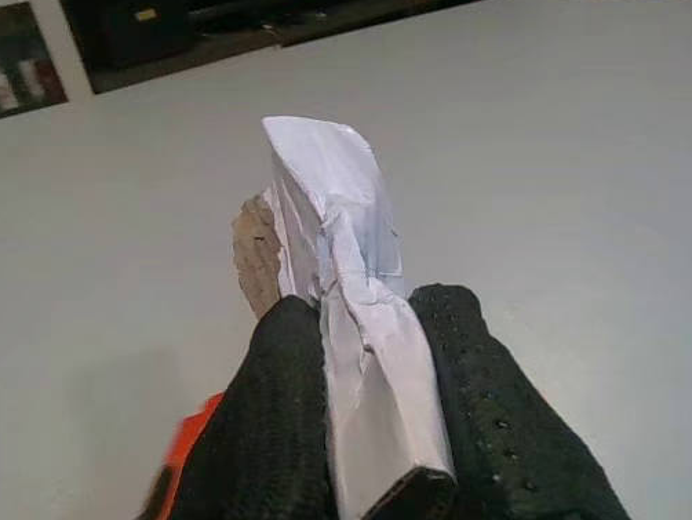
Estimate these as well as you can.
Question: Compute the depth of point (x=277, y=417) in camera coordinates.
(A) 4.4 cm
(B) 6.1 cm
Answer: B

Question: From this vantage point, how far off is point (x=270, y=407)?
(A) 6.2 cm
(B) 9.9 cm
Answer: A

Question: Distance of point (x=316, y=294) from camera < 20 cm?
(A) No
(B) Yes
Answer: B

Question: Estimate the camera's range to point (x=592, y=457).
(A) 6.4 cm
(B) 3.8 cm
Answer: A

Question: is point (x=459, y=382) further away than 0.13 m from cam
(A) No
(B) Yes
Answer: A

